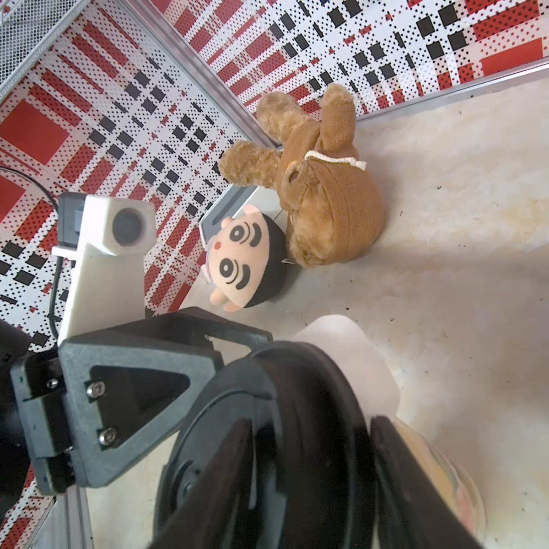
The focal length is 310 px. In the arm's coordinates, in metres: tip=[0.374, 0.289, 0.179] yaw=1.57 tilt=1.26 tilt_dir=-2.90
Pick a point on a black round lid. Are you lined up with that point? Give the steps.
Black round lid: pixel (325, 511)
Where the gripper would land if lowered straight down: (310, 445)
Gap right in the image ≈ 0.006 m
Gap up in the image ≈ -0.016 m
Image right, in the arm's axes = (cos(yaw), sin(yaw)) = (cos(1.57), sin(1.57)) = (0.001, 1.000)
Image up, in the arm's axes = (-sin(yaw), cos(yaw)) = (-1.000, 0.001)
Move = gap right × image right + gap up × image up = 0.006 × (0.001, 1.000) + (-0.016) × (-1.000, 0.001) = (0.016, 0.006) m
New position = tip + move = (0.374, 0.289) + (0.016, 0.006) = (0.390, 0.295) m
Length of the move = √(0.016² + 0.006²) = 0.017 m
Lined up (within 0.02 m)? 0.017 < 0.02, so yes
